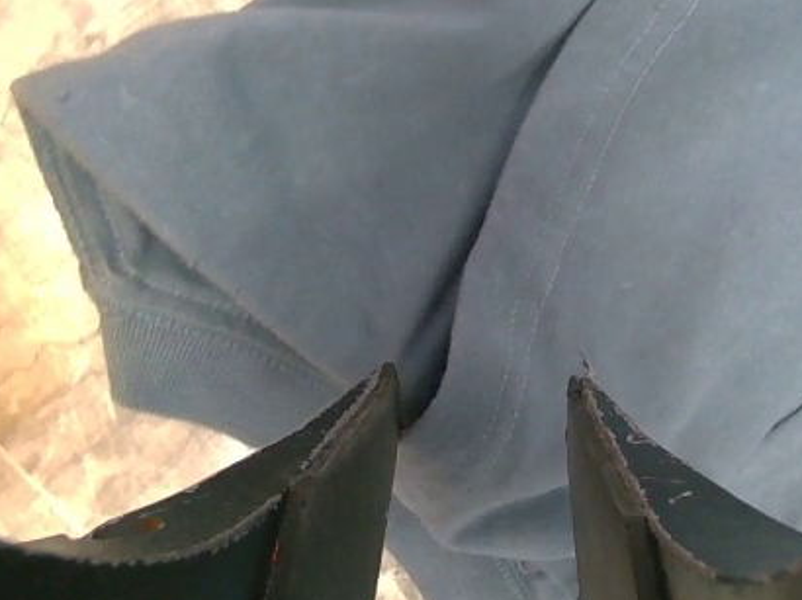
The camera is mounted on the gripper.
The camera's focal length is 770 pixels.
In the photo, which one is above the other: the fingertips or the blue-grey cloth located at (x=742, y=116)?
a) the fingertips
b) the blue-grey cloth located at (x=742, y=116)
b)
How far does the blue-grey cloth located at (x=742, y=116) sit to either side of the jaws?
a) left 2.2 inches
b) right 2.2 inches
b)
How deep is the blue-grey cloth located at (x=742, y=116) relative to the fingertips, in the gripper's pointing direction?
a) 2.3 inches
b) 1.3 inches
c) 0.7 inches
a)
